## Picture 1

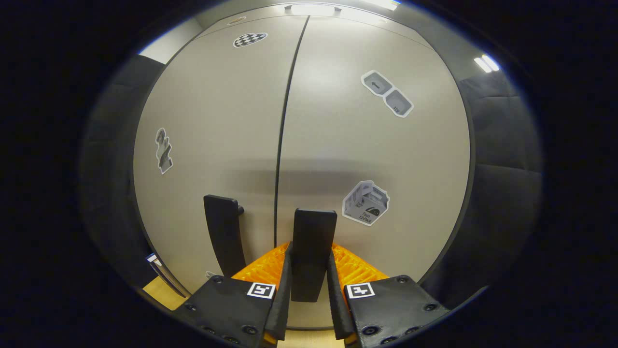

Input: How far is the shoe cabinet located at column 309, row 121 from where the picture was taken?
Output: 127 mm.
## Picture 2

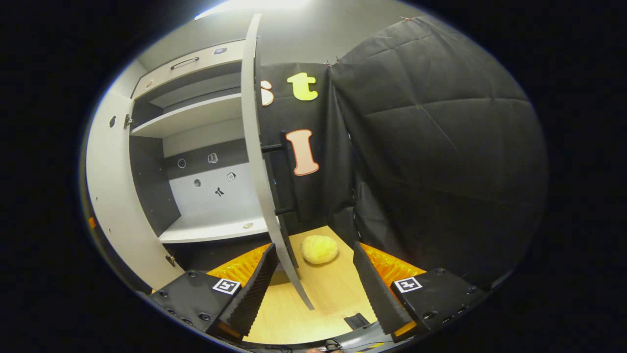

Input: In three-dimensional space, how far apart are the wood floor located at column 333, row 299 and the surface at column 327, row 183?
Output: 788 mm.
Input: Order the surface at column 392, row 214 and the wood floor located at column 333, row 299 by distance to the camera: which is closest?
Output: The wood floor located at column 333, row 299.
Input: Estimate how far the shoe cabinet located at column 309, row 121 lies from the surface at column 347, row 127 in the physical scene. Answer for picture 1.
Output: 35 mm.
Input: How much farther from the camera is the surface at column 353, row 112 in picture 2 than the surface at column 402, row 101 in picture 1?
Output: 719 mm.
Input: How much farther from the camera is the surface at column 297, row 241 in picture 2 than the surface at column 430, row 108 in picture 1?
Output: 760 mm.
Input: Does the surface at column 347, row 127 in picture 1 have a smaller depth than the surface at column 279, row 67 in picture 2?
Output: Yes.
